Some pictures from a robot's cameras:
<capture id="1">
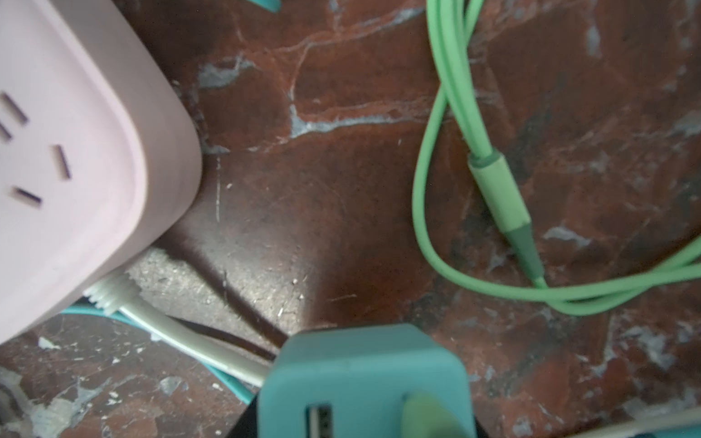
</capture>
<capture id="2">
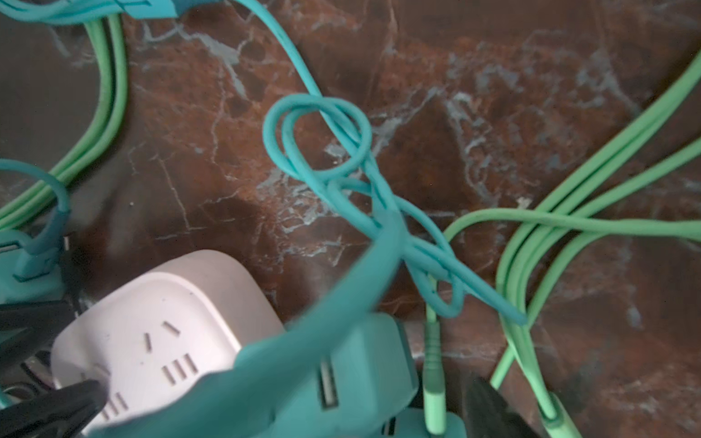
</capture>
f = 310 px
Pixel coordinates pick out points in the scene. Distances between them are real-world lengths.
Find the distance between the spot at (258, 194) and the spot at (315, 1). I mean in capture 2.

~2.8 inches

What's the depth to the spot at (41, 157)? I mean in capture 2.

~6.0 inches

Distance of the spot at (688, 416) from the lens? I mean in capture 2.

~4.3 inches

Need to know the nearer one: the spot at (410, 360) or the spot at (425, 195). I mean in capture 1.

The spot at (410, 360)

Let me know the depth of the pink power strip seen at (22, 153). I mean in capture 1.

~2.8 inches

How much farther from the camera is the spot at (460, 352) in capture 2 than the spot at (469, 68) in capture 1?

1.3 inches

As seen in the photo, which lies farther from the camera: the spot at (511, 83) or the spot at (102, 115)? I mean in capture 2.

The spot at (102, 115)

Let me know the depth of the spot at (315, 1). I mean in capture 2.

~4.3 inches

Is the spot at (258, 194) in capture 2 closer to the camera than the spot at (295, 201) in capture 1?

No

